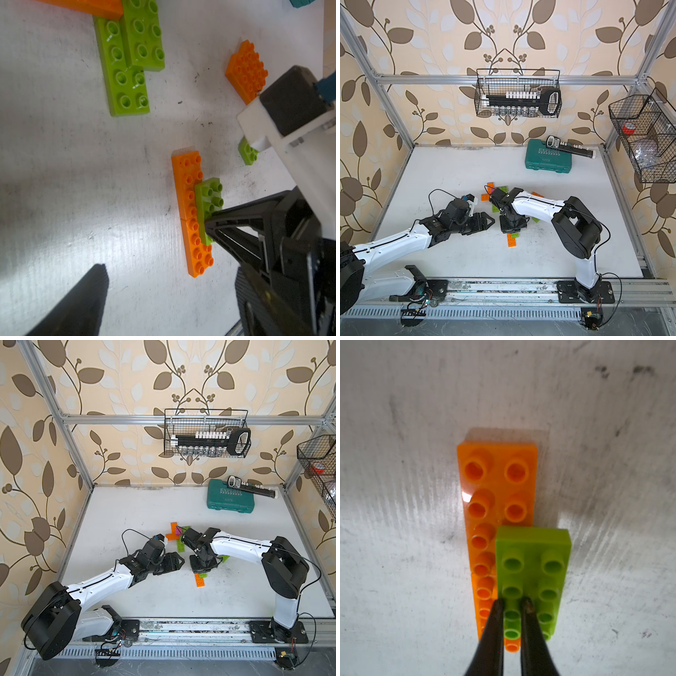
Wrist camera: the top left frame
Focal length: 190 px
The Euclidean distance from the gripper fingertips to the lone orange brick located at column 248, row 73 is 256 millimeters.
